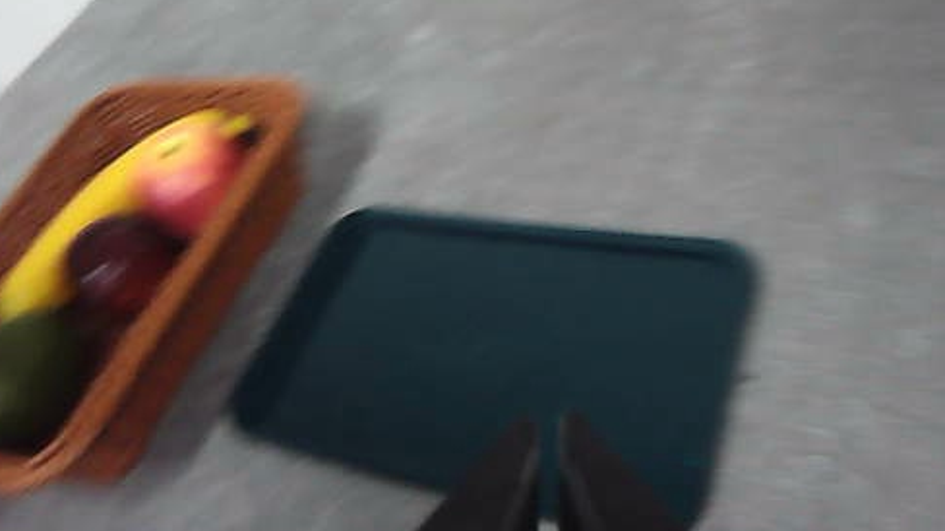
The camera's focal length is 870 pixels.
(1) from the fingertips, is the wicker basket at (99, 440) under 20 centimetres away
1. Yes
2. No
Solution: 2
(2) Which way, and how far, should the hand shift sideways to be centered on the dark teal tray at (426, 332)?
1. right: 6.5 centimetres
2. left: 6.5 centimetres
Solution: 2
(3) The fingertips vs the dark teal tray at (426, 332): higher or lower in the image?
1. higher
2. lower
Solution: 2
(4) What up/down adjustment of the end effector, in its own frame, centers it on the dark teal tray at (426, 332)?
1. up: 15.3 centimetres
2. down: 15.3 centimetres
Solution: 2
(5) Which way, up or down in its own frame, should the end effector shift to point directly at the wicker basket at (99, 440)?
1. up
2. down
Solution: 2
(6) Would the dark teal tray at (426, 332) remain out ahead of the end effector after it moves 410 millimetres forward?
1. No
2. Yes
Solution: 1
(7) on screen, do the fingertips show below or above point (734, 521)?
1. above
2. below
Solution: 1
